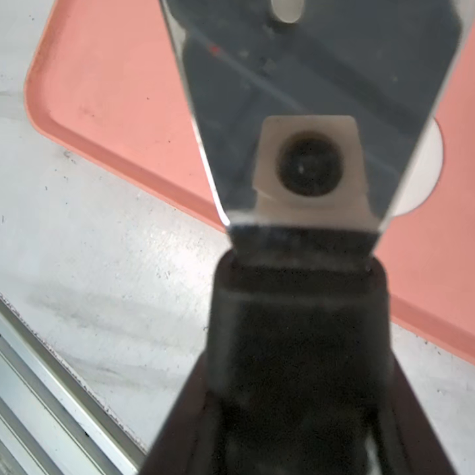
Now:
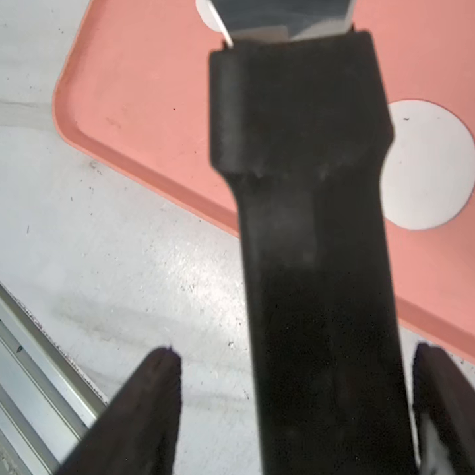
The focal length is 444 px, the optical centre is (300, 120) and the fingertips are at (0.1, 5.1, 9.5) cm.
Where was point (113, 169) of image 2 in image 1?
[88, 158]
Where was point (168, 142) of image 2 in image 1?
[143, 132]
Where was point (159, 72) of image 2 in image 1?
[133, 62]
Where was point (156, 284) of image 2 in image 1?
[132, 271]
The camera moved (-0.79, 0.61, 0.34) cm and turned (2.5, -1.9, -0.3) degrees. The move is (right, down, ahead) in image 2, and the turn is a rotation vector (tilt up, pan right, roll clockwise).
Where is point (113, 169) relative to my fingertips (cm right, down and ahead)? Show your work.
Same point in image 1: (88, 158)
Lens distortion: small
Without the rotation = (88, 158) rotated by (-2.5, 1.9, 0.3) degrees = (105, 176)
Shift in x = 105 − 113 = -8 px, too small to triangulate
Estimated depth ≈ 30.1 cm
Right of the camera ≈ -12.6 cm
Down from the camera ≈ 3.1 cm
Offset = (right, down, depth) − fingertips = (-12.6, 3.1, 30.1) − (0.1, 5.1, 9.5) = (-12.7, -2.0, 20.6) cm
Between the fingers? no
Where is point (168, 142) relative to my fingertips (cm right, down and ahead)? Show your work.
Same point in image 1: (143, 132)
Lens distortion: small
Without the rotation = (143, 132) rotated by (-2.5, 1.9, 0.3) degrees = (159, 150)
Shift in x = 159 − 168 = -9 px, too small to triangulate
Estimated depth ≈ 30.5 cm
Right of the camera = (x − centre x) × depth ÷ focal length = (168 − 300) × 30.5 ÷ 444 = -9.1 cm
Down from the camera = (y − centre y) × depth ÷ focal length = (142 − 120) × 30.5 ÷ 444 = 1.5 cm
Offset = (right, down, depth) − fingertips = (-9.1, 1.5, 30.5) − (0.1, 5.1, 9.5) = (-9.2, -3.6, 21.0) cm
Between the fingers? no
